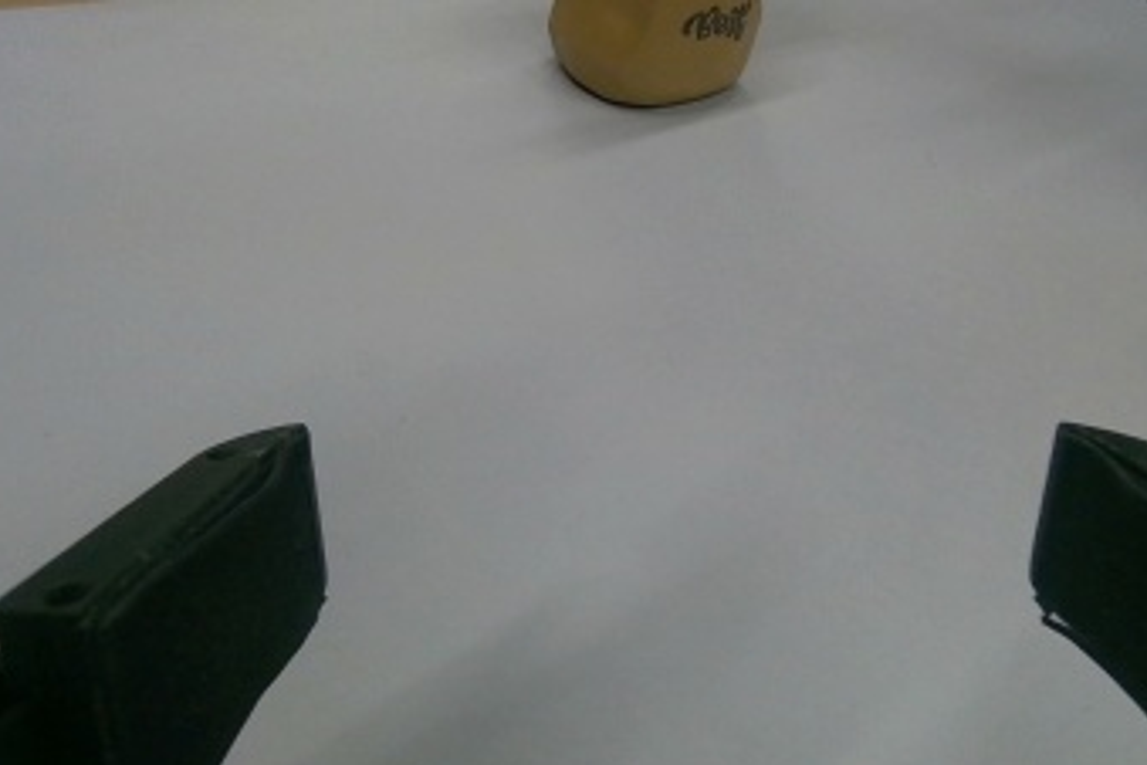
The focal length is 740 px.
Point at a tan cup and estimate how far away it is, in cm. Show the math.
Position in the image: (651, 52)
Edges: (556, 52), (749, 52)
Apparent size = 749 − 556 = 193 px
Physical size ≈ 7.7 cm
Distance = focal length × physical size / apparent size = 740 × 7.7 / 193 = 29.5 cm
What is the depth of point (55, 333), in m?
0.175
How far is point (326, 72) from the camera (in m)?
0.281
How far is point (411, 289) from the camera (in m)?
0.201
